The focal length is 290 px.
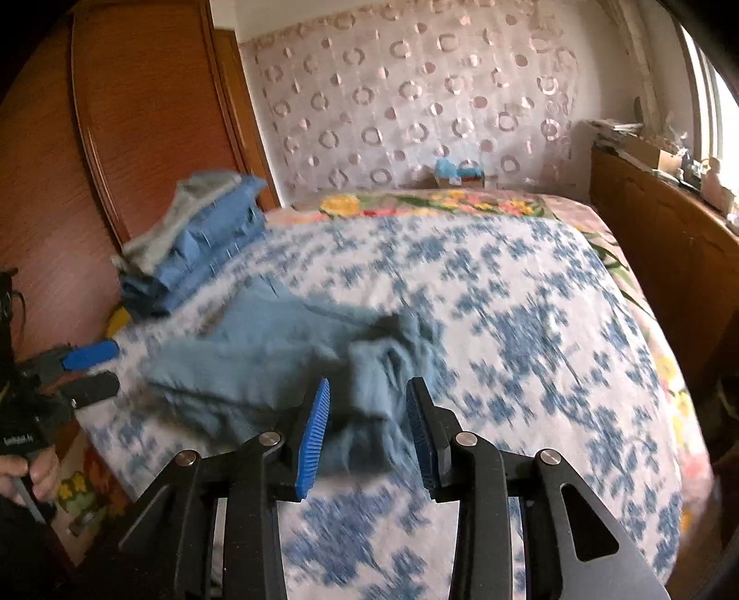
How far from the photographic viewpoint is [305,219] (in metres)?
1.174

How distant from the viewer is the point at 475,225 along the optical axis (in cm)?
40.4

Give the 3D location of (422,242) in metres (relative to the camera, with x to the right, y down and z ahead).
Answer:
(0.080, -0.106, 0.385)

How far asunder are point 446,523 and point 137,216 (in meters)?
1.082

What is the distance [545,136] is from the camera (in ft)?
4.432

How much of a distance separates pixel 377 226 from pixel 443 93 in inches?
67.33

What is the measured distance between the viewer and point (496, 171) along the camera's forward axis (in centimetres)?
165.7

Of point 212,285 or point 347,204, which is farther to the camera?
point 347,204

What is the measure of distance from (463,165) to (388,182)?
561 millimetres

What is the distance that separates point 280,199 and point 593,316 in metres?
2.473

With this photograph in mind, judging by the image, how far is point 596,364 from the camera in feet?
0.592

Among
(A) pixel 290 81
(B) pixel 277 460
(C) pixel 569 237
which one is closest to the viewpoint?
(B) pixel 277 460

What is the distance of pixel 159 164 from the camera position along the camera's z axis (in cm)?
72.7

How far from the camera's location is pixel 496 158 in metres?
1.596

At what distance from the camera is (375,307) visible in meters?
0.289

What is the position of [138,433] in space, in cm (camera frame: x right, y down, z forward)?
(-24.2, 12.2, 22.1)

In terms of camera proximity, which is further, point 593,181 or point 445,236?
point 593,181
